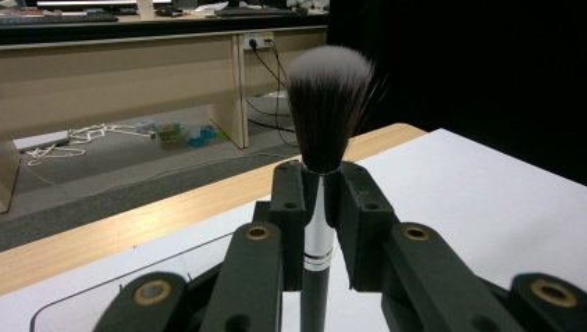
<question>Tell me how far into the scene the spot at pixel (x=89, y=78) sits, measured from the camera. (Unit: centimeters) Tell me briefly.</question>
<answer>Estimated at 118.6 centimeters.</answer>
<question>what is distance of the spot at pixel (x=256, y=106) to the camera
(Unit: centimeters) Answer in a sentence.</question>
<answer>The spot at pixel (x=256, y=106) sits about 232.9 centimeters away.</answer>
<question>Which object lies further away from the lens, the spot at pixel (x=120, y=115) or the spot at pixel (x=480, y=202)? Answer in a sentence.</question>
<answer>That's the spot at pixel (x=120, y=115).</answer>
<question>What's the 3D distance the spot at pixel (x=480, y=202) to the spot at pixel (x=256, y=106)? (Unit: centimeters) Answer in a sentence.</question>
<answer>It's about 204.1 centimeters.</answer>
